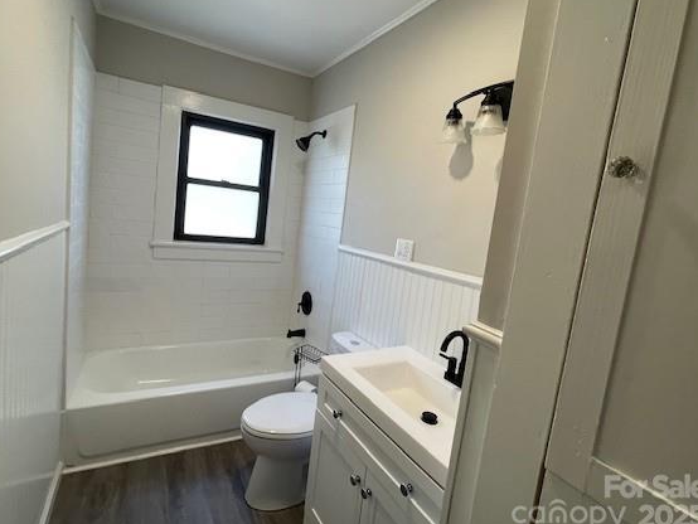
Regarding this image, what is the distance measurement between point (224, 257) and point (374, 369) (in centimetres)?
179

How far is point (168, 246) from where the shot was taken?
2.58 meters

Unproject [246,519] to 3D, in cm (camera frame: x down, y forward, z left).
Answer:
(121, 169, 49)

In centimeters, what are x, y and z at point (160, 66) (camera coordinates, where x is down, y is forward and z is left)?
(-139, 235, 134)

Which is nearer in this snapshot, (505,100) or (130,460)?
(505,100)

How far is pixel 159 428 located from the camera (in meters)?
2.01

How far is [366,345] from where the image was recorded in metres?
2.14

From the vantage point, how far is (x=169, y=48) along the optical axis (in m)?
2.36

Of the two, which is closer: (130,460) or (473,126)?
(473,126)

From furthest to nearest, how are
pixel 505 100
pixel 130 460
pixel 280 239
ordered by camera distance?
pixel 280 239 → pixel 130 460 → pixel 505 100

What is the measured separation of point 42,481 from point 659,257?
215 centimetres

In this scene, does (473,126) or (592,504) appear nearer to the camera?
(592,504)

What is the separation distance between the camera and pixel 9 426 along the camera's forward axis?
3.24 ft

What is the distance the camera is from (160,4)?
78.7 inches

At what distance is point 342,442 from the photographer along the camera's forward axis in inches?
52.9

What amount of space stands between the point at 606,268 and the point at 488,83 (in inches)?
51.0

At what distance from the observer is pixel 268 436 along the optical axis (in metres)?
1.65

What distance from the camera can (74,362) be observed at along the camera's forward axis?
202 cm

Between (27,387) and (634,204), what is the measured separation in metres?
1.68

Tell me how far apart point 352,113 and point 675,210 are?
2180 mm

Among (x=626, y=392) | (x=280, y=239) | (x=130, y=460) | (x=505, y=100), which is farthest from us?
(x=280, y=239)

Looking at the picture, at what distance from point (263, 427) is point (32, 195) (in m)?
1.32

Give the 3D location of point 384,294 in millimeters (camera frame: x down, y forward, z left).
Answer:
(181, 2051, -201)
